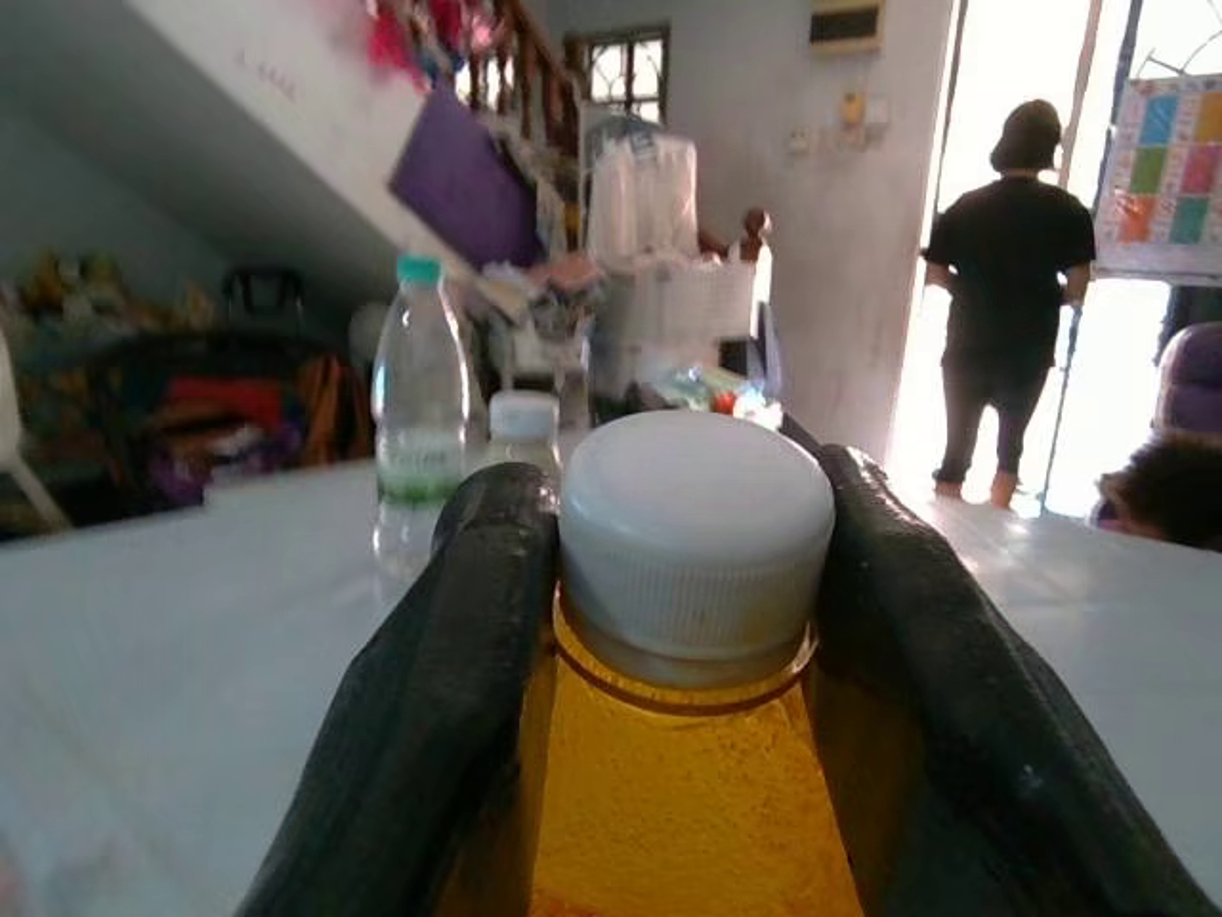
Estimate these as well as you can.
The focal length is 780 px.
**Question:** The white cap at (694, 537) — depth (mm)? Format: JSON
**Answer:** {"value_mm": 69}

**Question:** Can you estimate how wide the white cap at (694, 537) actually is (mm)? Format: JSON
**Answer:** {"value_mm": 26}

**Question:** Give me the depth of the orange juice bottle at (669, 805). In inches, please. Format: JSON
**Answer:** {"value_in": 3.2}

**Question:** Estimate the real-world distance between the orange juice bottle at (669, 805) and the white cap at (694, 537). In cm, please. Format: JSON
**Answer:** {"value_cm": 3.2}

